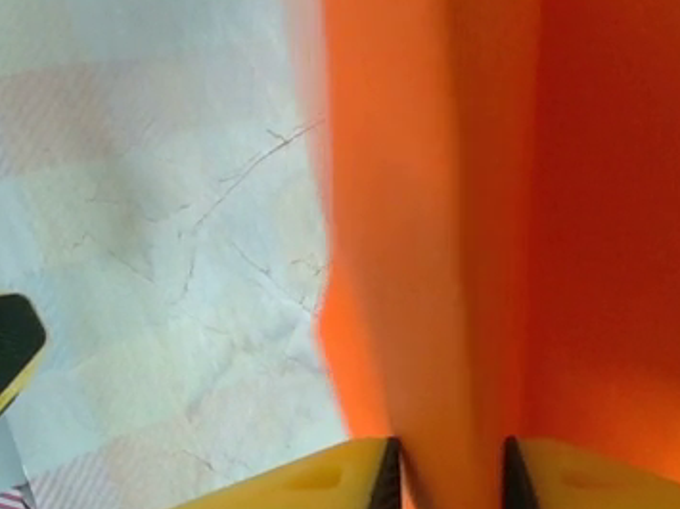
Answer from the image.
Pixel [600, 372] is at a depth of 4 inches.
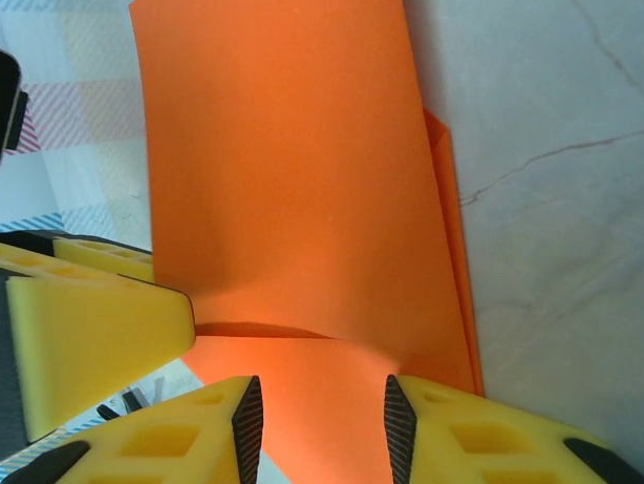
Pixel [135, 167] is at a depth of 8 inches.
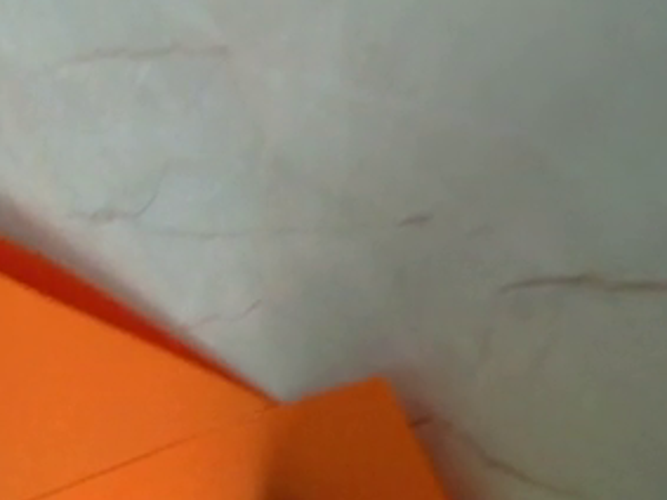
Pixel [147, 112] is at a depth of 4 inches.
